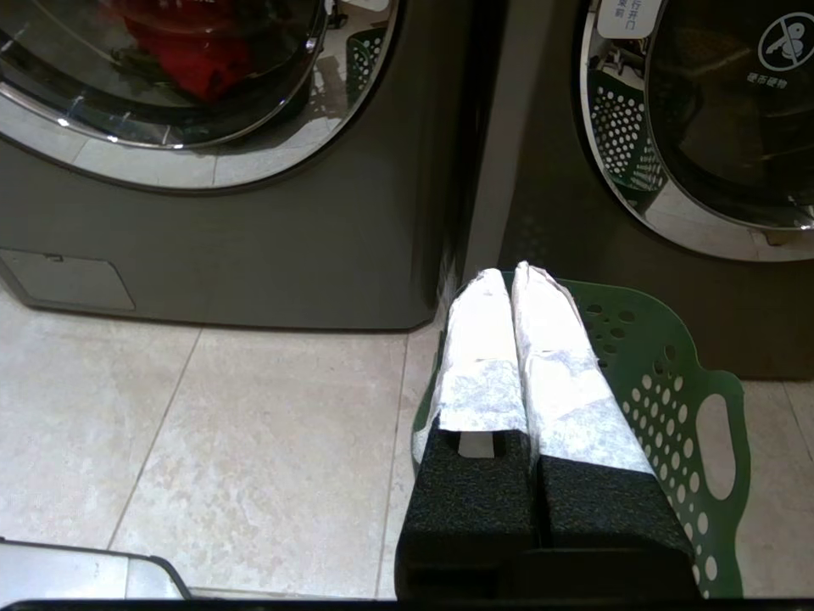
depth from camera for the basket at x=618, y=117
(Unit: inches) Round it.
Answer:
23
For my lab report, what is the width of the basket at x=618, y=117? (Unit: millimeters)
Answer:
55
